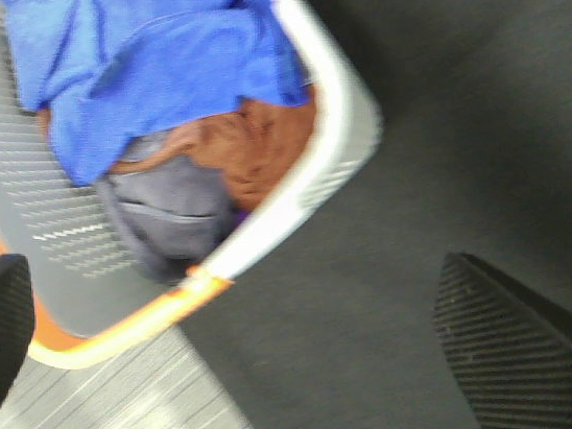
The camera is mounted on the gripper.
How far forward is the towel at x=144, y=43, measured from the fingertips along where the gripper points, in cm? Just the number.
31.0

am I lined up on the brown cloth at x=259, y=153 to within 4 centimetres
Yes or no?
no

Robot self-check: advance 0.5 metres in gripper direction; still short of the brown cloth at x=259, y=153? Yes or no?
no

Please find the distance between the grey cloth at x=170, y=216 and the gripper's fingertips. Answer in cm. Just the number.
30.0

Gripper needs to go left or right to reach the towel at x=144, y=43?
left

